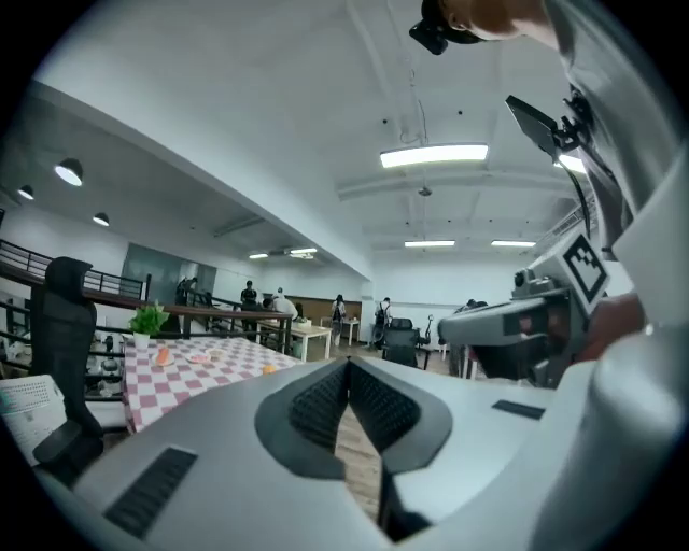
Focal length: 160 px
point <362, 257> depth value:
457cm
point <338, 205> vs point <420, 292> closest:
point <338, 205>
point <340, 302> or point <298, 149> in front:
point <298, 149>
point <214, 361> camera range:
75cm
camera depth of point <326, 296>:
600cm
